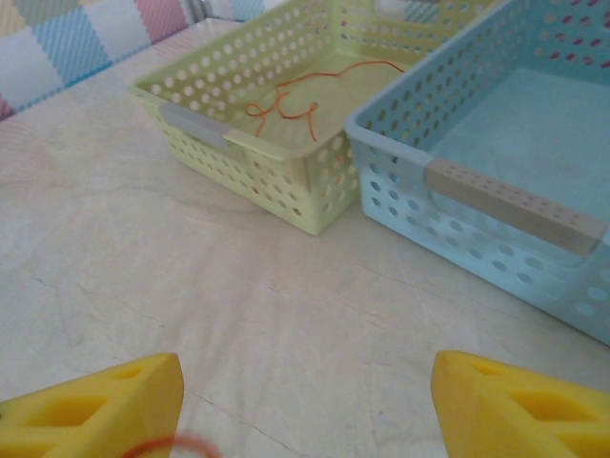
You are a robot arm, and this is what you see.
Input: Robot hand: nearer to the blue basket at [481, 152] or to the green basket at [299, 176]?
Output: The green basket
